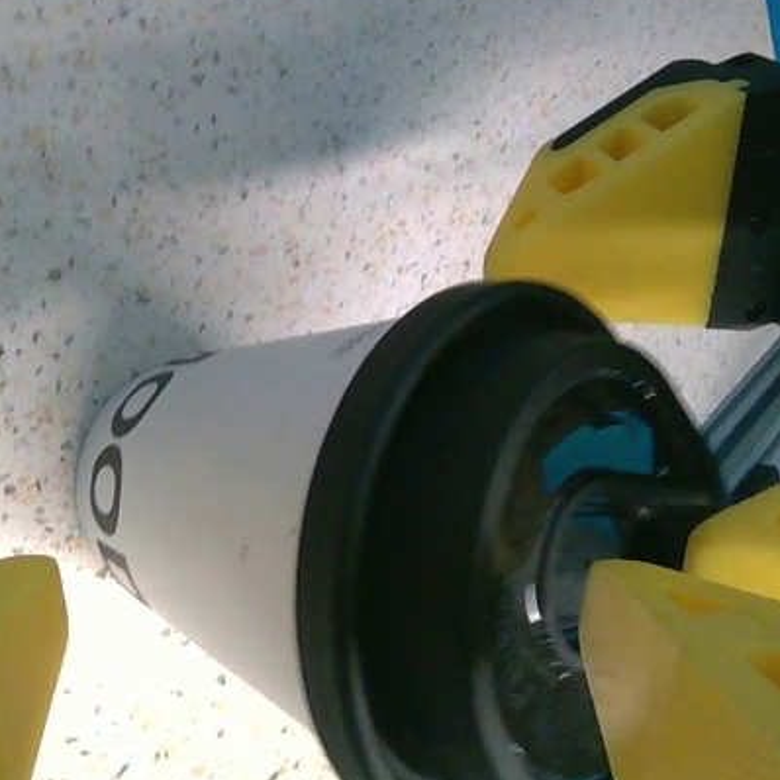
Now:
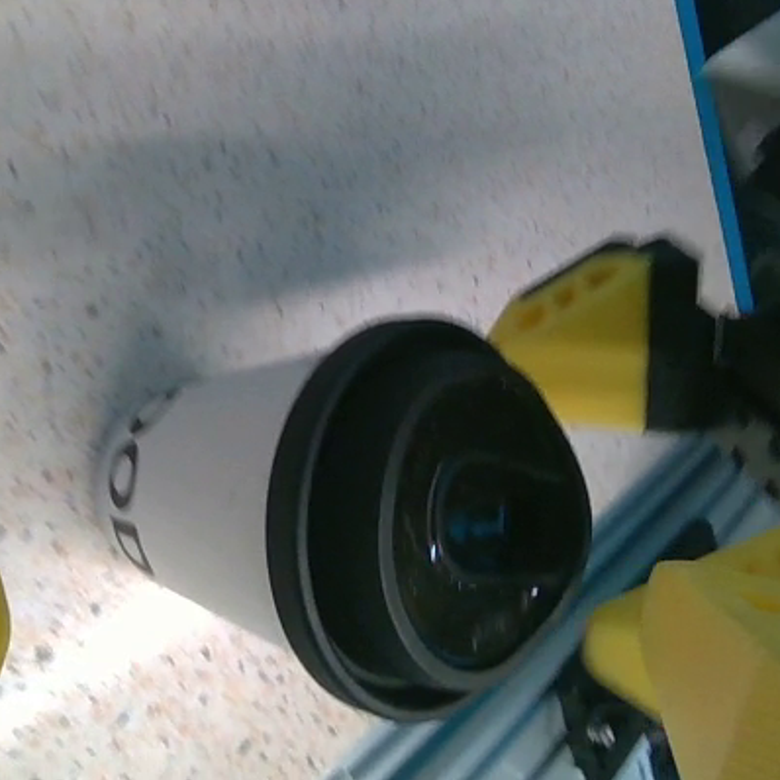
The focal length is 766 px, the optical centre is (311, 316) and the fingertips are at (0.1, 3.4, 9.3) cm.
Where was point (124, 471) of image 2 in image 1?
[107, 484]
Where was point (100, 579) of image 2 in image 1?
[88, 608]
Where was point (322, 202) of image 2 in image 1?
[344, 123]
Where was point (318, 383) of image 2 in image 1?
[369, 387]
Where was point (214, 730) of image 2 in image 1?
[235, 767]
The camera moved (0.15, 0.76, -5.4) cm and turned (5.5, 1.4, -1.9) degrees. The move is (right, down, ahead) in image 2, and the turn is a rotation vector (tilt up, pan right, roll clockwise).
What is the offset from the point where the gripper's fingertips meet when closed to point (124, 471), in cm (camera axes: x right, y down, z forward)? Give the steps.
Same point in image 1: (107, 484)
Lens distortion: small
Without the rotation = (107, 484) rotated by (-5.5, -1.4, 1.9) degrees = (74, 557)
Shift in y = 557 − 471 = 86 px
Pixels from centre = 557 − 316 = 241 px
Depth = (focal length × move down − pixels from centre × move ahead) ÷ shift = (766 × 0.76 − 241 × (-5.4)) ÷ 86 = (582.16 − (-1301.4)) ÷ 86 = 1883.56 ÷ 86 = 21.9 cm
Right of the camera = (x − centre x) × depth ÷ focal length = (124 − 311) × 21.9 ÷ 766 = -5.3 cm
Down from the camera = (y − centre y) × depth ÷ focal length = (471 − 316) × 21.9 ÷ 766 = 4.4 cm
Offset = (right, down, depth) − fingertips = (-5.3, 4.4, 21.9) − (0.1, 3.4, 9.3) = (-5.4, 1.0, 12.6) cm
Between the fingers? no
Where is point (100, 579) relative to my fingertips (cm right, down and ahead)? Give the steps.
Same point in image 1: (88, 608)
Lens distortion: small
Without the rotation = (88, 608) rotated by (-5.5, -1.4, 1.9) degrees = (46, 690)
Shift in y = 690 − 579 = 111 px
Pixels from centre = 690 − 316 = 374 px
Depth = (focal length × move down − pixels from centre × move ahead) ÷ shift = (766 × 0.76 − 374 × (-5.4)) ÷ 111 = (582.16 − (-2019.6)) ÷ 111 = 2601.76 ÷ 111 = 23.4 cm
Right of the camera = (x − centre x) × depth ÷ focal length = (100 − 311) × 23.4 ÷ 766 = -6.4 cm
Down from the camera = (y − centre y) × depth ÷ focal length = (579 − 316) × 23.4 ÷ 766 = 8.0 cm
Offset = (right, down, depth) − fingertips = (-6.4, 8.0, 23.4) − (0.1, 3.4, 9.3) = (-6.5, 4.6, 14.1) cm
Between the fingers? no
